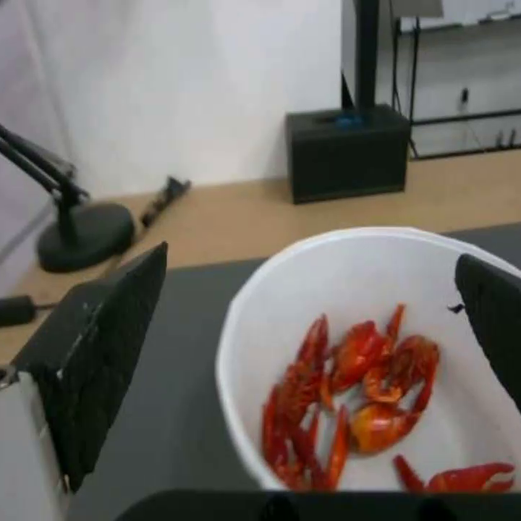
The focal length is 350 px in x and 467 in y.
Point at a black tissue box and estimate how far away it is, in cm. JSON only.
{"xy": [344, 153], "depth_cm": 59.2}
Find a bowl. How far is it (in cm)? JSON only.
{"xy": [352, 276], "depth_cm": 33.4}
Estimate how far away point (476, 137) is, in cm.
300.7
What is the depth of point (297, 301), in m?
0.32
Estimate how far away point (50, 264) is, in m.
0.53
